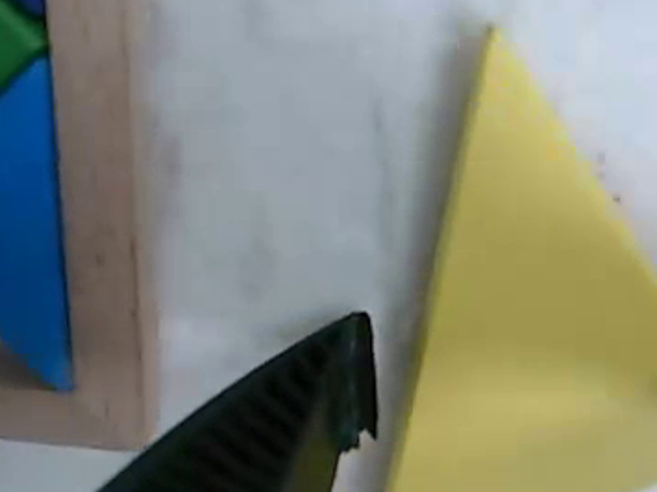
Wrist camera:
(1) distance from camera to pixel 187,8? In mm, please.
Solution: around 108 mm
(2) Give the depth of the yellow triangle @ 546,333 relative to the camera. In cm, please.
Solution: around 11.3 cm
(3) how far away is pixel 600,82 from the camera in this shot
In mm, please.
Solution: around 103 mm
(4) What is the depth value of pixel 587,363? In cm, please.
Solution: around 11.3 cm
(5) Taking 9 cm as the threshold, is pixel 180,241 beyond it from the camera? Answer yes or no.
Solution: yes
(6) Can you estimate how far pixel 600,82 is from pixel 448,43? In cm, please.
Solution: around 2.0 cm
